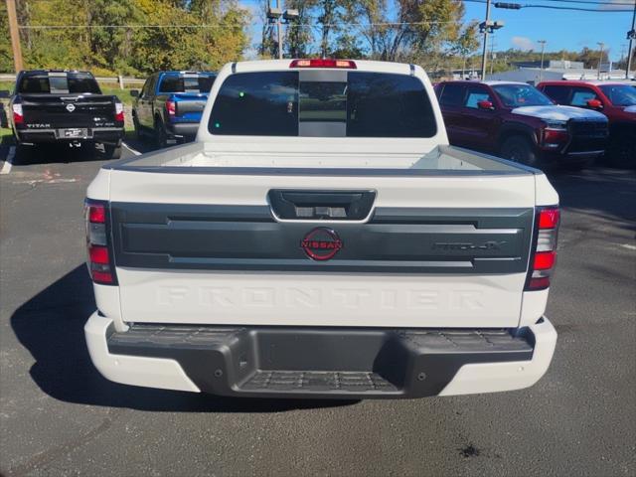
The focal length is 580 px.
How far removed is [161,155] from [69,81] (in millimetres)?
11171

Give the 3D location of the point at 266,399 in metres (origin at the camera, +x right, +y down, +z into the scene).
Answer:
(-0.32, 1.00, 3.62)

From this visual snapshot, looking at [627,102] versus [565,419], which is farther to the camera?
[627,102]

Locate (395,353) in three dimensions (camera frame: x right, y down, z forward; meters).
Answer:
(0.35, 0.51, 2.61)

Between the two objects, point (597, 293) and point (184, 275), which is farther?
point (597, 293)

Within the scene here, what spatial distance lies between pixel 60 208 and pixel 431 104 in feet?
21.9

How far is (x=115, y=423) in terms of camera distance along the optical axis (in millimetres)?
3379

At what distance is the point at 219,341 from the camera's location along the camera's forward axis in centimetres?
258

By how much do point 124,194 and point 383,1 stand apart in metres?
45.4

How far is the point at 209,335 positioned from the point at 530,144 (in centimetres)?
1042

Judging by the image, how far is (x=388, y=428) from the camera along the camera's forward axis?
3357 millimetres

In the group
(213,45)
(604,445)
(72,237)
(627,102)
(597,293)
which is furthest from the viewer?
(213,45)

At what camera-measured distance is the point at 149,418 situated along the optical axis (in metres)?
3.44

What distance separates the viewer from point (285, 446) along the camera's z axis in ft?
10.4

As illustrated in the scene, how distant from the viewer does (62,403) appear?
11.8ft

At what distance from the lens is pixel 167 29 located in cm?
4128

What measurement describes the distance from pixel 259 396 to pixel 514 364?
1140mm

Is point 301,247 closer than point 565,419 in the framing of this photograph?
Yes

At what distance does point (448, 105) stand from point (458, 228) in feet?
39.0

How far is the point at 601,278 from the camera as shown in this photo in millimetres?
6141

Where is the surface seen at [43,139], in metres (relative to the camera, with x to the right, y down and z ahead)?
(-5.73, -2.06, 12.14)

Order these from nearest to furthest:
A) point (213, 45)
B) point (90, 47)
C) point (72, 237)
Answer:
point (72, 237) → point (213, 45) → point (90, 47)

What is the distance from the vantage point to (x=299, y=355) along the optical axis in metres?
2.66
